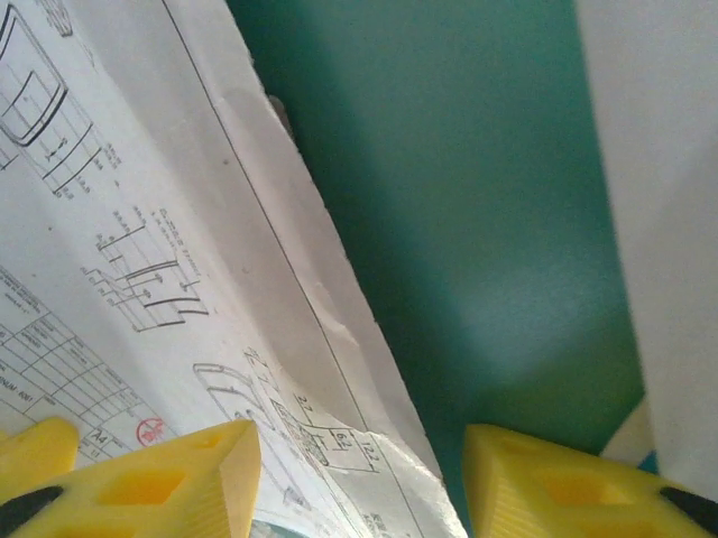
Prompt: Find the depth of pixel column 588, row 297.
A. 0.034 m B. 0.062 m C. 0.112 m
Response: B

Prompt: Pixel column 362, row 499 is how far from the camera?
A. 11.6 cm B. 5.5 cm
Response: A

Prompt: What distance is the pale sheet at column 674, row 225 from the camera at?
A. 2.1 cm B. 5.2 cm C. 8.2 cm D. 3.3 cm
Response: B

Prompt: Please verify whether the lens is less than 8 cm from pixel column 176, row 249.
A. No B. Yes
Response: A

